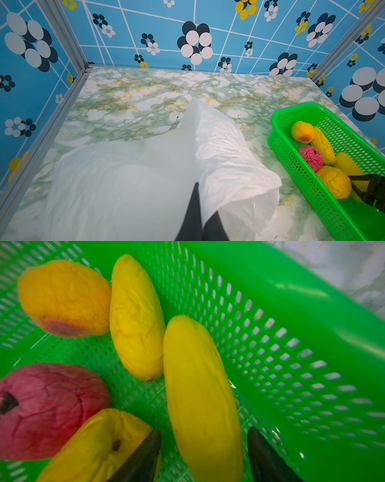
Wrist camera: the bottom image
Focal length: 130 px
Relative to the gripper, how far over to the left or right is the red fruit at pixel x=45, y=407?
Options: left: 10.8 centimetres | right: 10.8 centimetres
left: 10.8 centimetres

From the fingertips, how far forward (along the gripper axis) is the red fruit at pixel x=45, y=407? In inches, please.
0.3 inches

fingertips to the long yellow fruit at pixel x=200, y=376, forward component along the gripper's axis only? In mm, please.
12 millimetres

